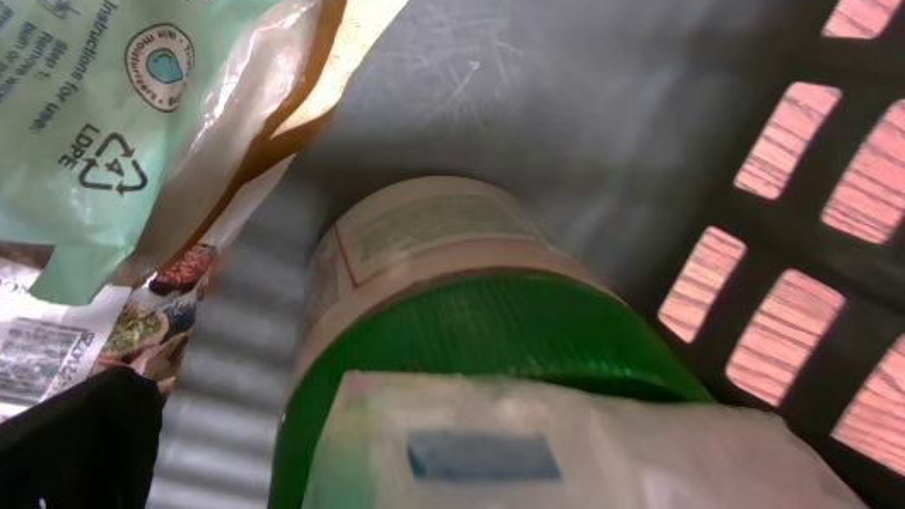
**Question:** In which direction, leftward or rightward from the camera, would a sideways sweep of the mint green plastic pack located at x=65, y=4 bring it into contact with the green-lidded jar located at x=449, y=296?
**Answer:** Rightward.

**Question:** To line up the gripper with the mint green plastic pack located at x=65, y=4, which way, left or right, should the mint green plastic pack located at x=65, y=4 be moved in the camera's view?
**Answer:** Right.

